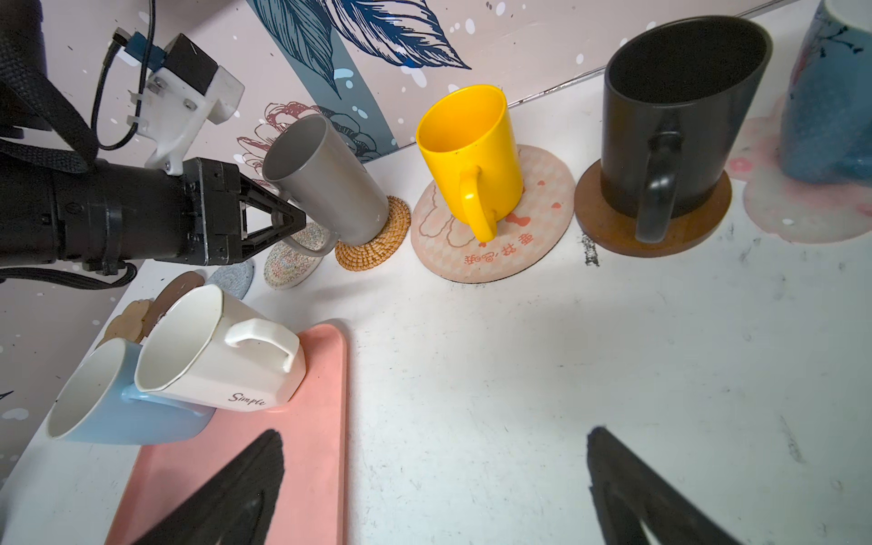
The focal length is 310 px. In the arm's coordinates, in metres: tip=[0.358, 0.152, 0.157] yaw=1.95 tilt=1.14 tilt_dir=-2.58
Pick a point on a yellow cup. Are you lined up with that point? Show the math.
Yellow cup: at (467, 151)
Spot straight below the gripper: (514, 478)
Error right in the image ≈ 0.013 m (as if seen from straight overhead; perspective puts the point's pixel left of the landing spot)
Error up in the image ≈ 0.193 m
Image right, in the arm's axes = (cos(yaw), sin(yaw)) = (cos(1.95), sin(1.95)) = (-0.370, 0.929)
Image up, in the arm's axes = (-sin(yaw), cos(yaw)) = (-0.929, -0.370)
Move = error right × image right + error up × image up = 0.013 × (-0.370, 0.929) + 0.193 × (-0.929, -0.370) = (-0.184, -0.059) m
Goal = tip + move = (0.358, 0.152) + (-0.184, -0.059) = (0.174, 0.093) m
Length of the move = √((-0.184)² + (-0.059)²) = 0.193 m
Lined up (within 0.02 m)? 0.193 ≥ 0.02, so no
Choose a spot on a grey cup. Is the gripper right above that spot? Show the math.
Grey cup: at (325, 184)
Spot straight below the gripper: (514, 478)
Error right in the image ≈ -0.123 m
Error up in the image ≈ 0.217 m
Image right, in the arm's axes = (cos(yaw), sin(yaw)) = (cos(1.95), sin(1.95)) = (-0.370, 0.929)
Image up, in the arm's axes = (-sin(yaw), cos(yaw)) = (-0.929, -0.370)
Move = error right × image right + error up × image up = -0.123 × (-0.370, 0.929) + 0.217 × (-0.929, -0.370) = (-0.156, -0.195) m
Goal = tip + move = (0.358, 0.152) + (-0.156, -0.195) = (0.202, -0.043) m
Length of the move = √((-0.156)² + (-0.195)²) = 0.250 m
Lined up (within 0.02 m)? 0.250 ≥ 0.02, so no
